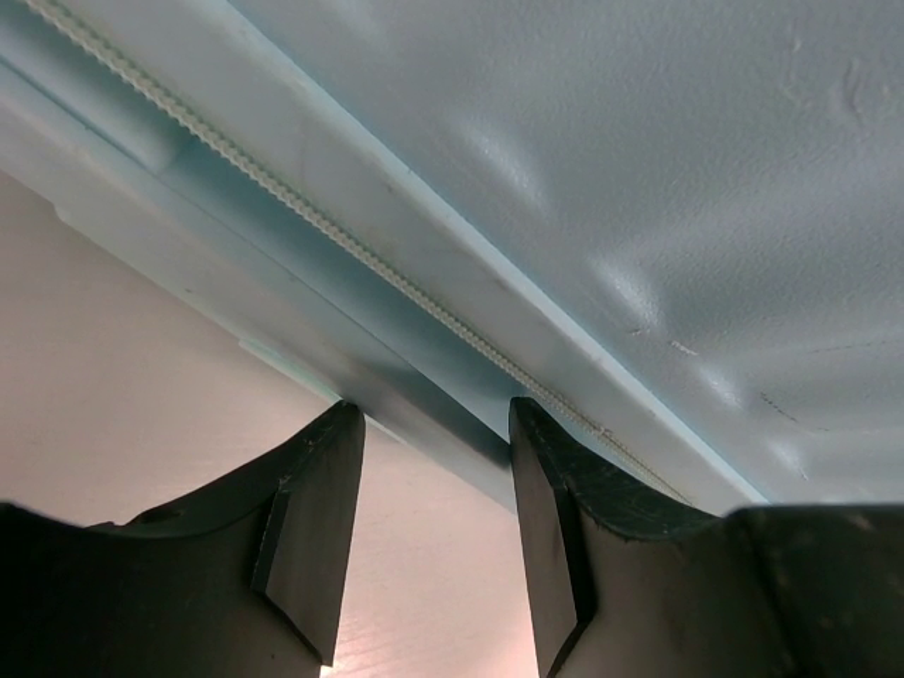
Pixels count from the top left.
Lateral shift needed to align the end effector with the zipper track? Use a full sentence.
The side offset from the fingertips to the zipper track works out to 5.2 cm left.
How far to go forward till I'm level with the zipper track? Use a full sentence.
Moving straight along its axis, the tool tip reaches the level of the zipper track after 1.7 cm.
